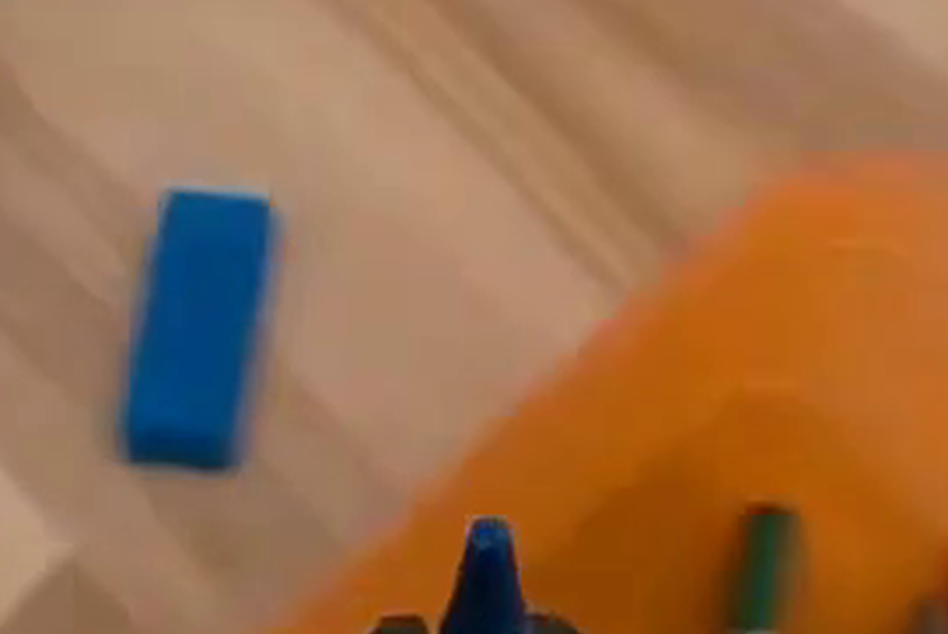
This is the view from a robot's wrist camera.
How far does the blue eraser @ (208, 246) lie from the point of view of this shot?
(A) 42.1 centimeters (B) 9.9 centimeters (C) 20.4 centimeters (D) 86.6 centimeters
C
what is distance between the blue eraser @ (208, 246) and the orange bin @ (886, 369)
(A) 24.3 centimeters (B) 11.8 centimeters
B
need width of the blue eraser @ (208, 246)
2.2 centimeters.
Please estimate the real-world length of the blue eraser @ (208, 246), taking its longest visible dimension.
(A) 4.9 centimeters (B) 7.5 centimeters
A
